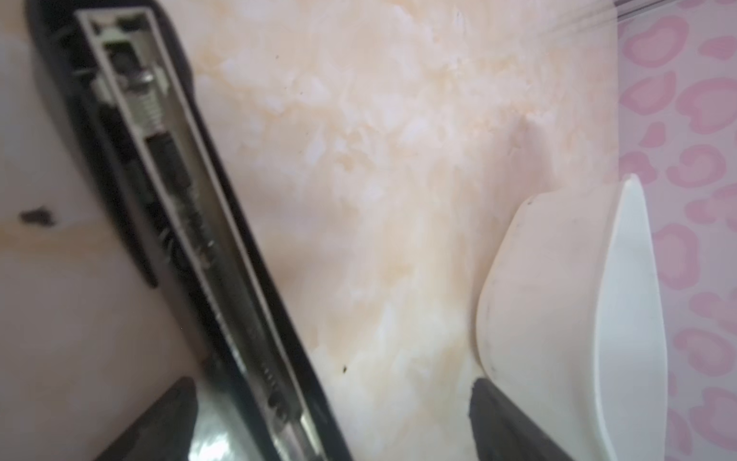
The 3D distance between the spot at (141, 353) and the spot at (382, 379) comes to 106mm.
Looking at the spot at (689, 459) and the spot at (382, 379), the one further back is the spot at (689, 459).
As the crow flies, the spot at (383, 411) to the spot at (277, 383) is 85mm.
The spot at (141, 353) has a depth from the camera of 86mm.
distance from the spot at (689, 459) to the spot at (520, 270) is roughly 570mm
Depth comparison of the spot at (383, 411) and the spot at (277, 383): the farther is the spot at (383, 411).
